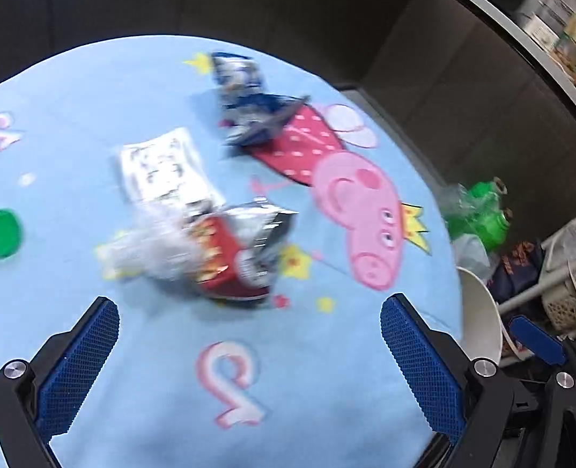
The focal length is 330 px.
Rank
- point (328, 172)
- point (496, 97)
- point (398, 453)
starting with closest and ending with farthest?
point (398, 453) → point (328, 172) → point (496, 97)

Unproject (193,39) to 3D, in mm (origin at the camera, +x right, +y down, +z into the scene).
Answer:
(-121, -259, 373)

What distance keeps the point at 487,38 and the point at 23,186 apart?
1.449m

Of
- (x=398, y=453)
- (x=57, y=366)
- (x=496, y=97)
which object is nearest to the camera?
(x=57, y=366)

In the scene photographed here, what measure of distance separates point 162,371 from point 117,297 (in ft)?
0.194

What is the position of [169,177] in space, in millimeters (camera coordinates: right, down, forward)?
(-93, -44, 247)

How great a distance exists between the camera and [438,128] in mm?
1315

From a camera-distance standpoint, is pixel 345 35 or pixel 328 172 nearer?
pixel 328 172

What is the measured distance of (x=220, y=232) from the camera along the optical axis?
0.699 feet

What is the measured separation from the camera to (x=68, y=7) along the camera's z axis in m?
0.471

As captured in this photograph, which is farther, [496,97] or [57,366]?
[496,97]

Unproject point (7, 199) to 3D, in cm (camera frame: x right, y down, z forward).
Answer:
(-22.2, -2.3, 19.1)

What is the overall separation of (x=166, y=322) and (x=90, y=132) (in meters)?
0.186

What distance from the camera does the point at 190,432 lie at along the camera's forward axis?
0.580 ft

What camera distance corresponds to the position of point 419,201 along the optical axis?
367 mm

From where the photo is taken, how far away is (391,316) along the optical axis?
10.9 cm

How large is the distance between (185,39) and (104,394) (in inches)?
16.25

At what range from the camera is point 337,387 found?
0.228 meters

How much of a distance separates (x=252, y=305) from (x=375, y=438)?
0.145 metres

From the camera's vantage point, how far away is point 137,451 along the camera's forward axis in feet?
0.513

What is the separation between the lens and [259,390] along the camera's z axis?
20.8cm

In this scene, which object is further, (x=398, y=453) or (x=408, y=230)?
(x=408, y=230)

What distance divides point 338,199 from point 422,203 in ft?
0.393
